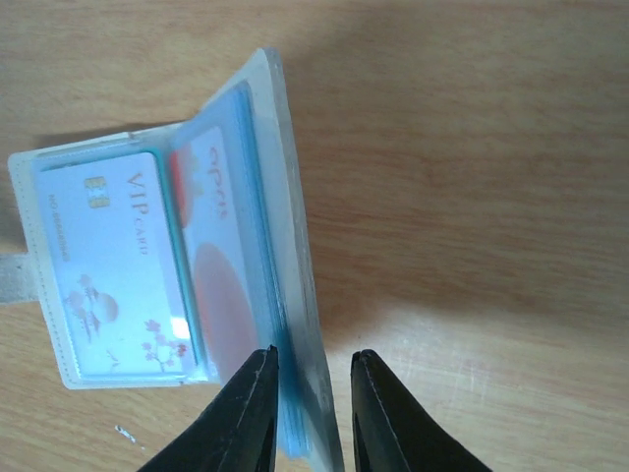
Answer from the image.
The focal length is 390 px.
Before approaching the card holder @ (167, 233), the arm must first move 5 centimetres to the left and 1 centimetre up.
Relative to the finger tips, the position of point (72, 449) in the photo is lower.
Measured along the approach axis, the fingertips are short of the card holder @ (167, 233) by 6 centimetres.
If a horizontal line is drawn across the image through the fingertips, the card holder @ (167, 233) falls above it.
